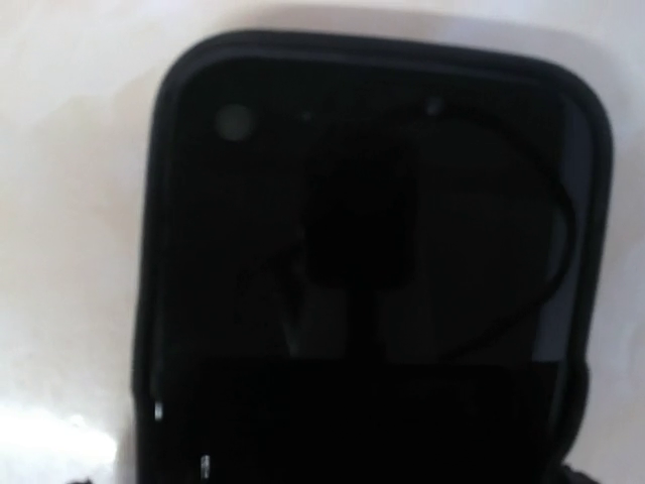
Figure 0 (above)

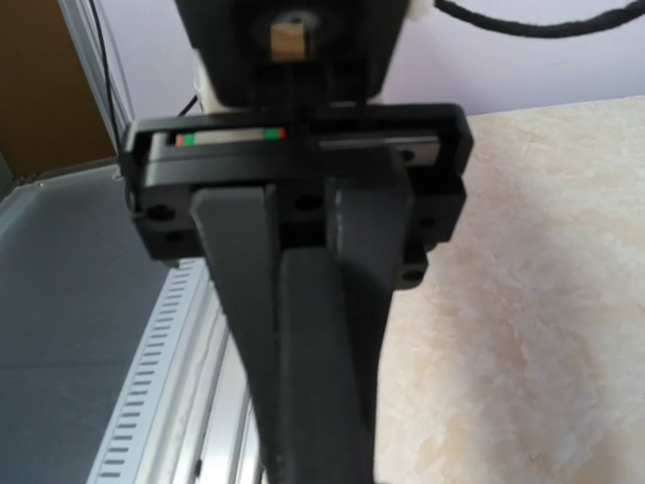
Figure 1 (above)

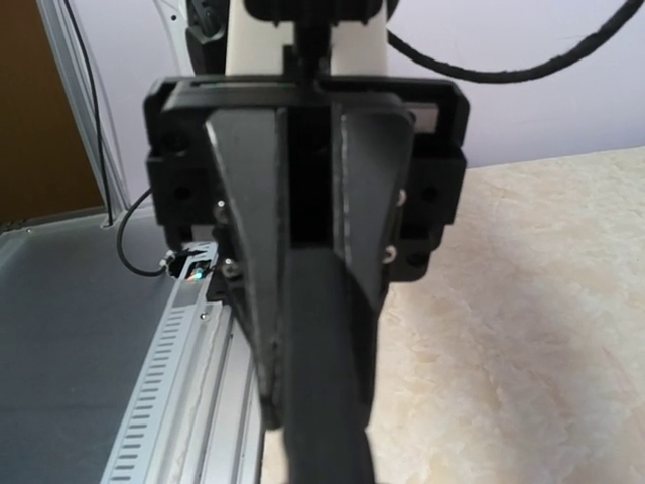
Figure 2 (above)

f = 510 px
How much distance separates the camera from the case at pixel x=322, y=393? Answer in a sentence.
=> The depth of the case at pixel x=322, y=393 is 7.3 cm.
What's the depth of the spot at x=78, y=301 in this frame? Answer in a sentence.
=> The depth of the spot at x=78, y=301 is 61.2 cm.
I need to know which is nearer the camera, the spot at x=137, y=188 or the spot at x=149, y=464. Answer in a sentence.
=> Weighing the spot at x=137, y=188 against the spot at x=149, y=464 for camera distance, the nearer is the spot at x=149, y=464.
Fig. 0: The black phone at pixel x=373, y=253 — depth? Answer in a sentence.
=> In camera coordinates, the black phone at pixel x=373, y=253 has a depth of 8.3 cm.
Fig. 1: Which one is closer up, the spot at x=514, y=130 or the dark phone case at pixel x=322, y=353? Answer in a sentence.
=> Between the dark phone case at pixel x=322, y=353 and the spot at x=514, y=130, the nearer to the camera turns out to be the dark phone case at pixel x=322, y=353.
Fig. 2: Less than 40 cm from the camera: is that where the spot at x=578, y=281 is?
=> No.
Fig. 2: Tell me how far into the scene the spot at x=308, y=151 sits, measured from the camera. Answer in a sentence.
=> The distance from the camera to the spot at x=308, y=151 is 14.5 cm.
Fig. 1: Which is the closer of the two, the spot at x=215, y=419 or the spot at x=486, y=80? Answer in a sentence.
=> In the comparison between the spot at x=215, y=419 and the spot at x=486, y=80, the closer to the camera is the spot at x=215, y=419.
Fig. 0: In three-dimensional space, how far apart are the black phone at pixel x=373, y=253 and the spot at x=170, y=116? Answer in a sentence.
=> Between the black phone at pixel x=373, y=253 and the spot at x=170, y=116, the distance is 4.0 cm.
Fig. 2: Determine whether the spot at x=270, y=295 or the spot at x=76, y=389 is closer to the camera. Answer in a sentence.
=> Between the spot at x=270, y=295 and the spot at x=76, y=389, the one closer to the camera is the spot at x=270, y=295.
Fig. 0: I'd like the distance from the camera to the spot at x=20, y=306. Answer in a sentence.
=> The spot at x=20, y=306 has a depth from the camera of 9.9 cm.
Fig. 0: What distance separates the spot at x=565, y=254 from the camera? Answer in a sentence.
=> The spot at x=565, y=254 appears at a camera distance of 8.1 cm.
